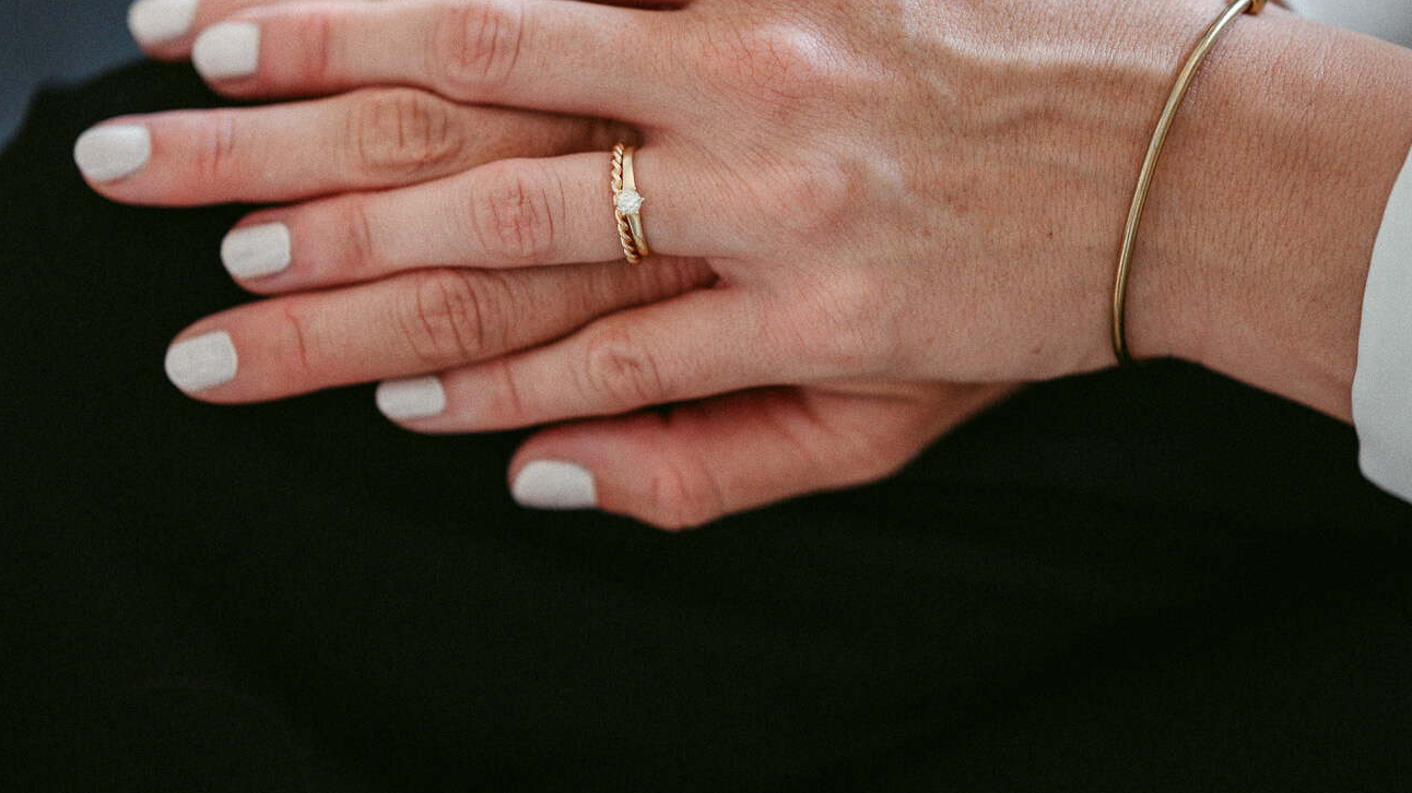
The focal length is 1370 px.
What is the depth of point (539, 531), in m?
0.222
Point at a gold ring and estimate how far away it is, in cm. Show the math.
Location: (627, 203)
Opposite edges: (616, 142), (636, 261)
Apparent span = sqrt((636 - 616)^2 + (261 - 142)^2) = 121 px
Real span: about 1.8 cm
Distance from the camera = focal length * real span / apparent span = 1370 * 1.8 / 121 = 20.4 cm
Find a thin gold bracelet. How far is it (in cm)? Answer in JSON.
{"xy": [1145, 175], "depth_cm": 20.6}
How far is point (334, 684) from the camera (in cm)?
21.9
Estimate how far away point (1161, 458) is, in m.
0.226
